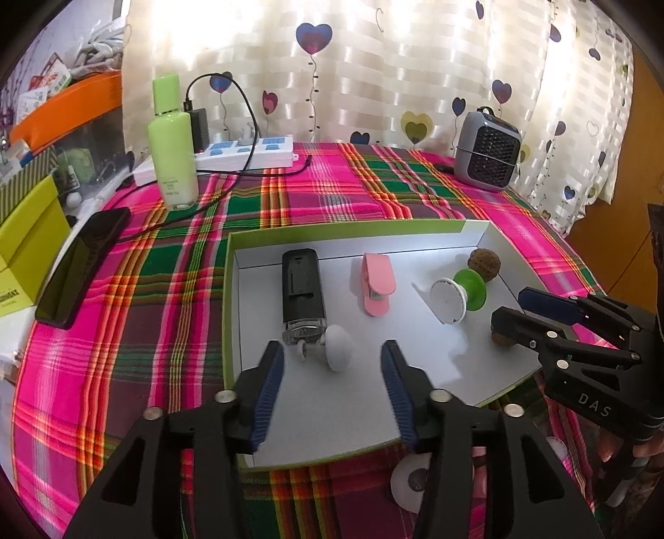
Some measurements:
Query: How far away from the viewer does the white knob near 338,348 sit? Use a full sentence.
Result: The depth of the white knob near 338,348 is 13.3 cm.
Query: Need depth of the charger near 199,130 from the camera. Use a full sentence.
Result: From where the picture was taken, the charger near 199,130 is about 28.0 cm away.
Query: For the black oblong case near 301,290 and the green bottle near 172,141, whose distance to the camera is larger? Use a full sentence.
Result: When the black oblong case near 301,290 and the green bottle near 172,141 are compared by camera distance, the farther is the green bottle.
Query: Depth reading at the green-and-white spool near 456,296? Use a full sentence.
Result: From the lens, the green-and-white spool near 456,296 is about 15.5 cm away.
